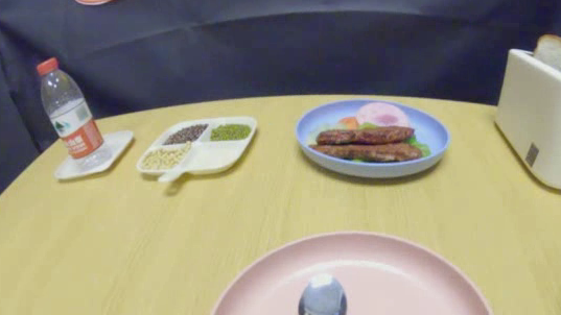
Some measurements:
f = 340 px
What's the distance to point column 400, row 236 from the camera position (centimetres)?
28.8 cm
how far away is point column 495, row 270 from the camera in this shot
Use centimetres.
23.5 cm
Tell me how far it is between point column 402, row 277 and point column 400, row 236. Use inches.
2.5 in
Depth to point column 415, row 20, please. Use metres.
0.618 m
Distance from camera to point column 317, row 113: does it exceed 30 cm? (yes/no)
Yes
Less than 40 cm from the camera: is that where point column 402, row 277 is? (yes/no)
Yes
